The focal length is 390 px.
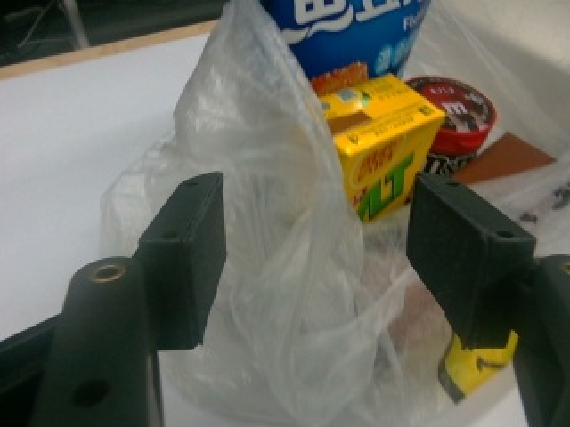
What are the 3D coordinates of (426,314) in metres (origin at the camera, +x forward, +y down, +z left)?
(0.176, 0.046, -0.065)

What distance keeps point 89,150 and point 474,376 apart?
29.6 cm

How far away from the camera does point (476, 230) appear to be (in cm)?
7.9

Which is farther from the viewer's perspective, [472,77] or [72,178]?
[472,77]

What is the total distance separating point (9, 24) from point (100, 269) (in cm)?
199.3

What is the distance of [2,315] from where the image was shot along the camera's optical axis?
211 millimetres

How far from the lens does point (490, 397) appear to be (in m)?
0.201

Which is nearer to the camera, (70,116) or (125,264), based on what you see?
(125,264)

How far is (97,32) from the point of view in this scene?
1699 millimetres

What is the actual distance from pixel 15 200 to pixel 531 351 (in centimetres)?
30.0

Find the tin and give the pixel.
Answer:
[453, 107]

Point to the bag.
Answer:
[271,178]

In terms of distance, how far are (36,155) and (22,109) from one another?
0.064 meters

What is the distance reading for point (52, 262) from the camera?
0.234 metres

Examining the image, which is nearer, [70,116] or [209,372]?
[209,372]

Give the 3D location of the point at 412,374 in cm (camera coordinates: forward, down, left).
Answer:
(17.3, 7.3, -5.8)

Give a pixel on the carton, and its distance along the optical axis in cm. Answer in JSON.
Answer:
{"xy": [387, 161], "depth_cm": 18.2}

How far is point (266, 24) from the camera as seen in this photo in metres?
0.154

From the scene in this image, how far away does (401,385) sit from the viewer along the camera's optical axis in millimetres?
172

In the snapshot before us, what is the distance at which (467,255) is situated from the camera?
0.082m
